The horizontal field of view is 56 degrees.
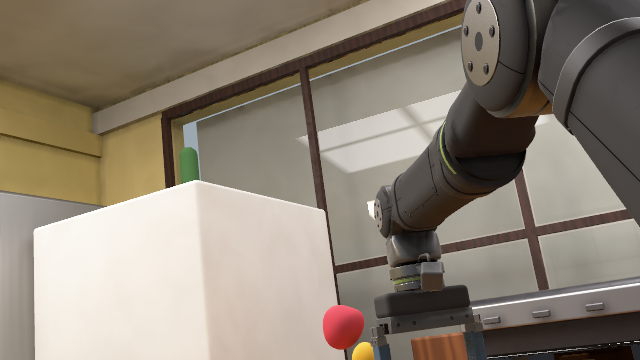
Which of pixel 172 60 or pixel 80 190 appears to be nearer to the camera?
pixel 172 60

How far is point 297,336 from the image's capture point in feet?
7.158

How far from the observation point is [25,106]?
3.916m

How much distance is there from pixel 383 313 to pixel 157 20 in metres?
3.031

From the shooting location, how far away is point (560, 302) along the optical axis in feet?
5.799

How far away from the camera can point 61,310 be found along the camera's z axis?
2.098m

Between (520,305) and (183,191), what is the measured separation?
110.0 cm

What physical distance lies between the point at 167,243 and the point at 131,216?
192mm

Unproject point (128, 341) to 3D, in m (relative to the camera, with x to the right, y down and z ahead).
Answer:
(-0.613, 0.517, 1.921)

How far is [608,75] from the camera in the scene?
0.980 ft

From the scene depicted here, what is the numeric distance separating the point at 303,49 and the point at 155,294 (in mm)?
2052

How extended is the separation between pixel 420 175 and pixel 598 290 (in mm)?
1349

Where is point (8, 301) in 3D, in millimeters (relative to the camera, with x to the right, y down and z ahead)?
(-1112, 434, 2144)

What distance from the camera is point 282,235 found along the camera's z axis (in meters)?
2.256

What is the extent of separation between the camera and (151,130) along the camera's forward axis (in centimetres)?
414.0

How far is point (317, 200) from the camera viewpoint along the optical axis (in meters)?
3.291

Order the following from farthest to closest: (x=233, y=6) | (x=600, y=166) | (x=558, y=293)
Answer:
(x=233, y=6) > (x=558, y=293) > (x=600, y=166)

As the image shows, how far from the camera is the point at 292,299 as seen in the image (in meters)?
2.211

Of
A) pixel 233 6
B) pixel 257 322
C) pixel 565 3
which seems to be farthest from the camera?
pixel 233 6

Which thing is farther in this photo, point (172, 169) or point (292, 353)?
point (172, 169)

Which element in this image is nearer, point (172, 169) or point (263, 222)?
point (263, 222)

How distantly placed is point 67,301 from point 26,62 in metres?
2.129

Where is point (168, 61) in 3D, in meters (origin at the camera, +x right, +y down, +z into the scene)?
(-0.977, -0.764, 3.873)
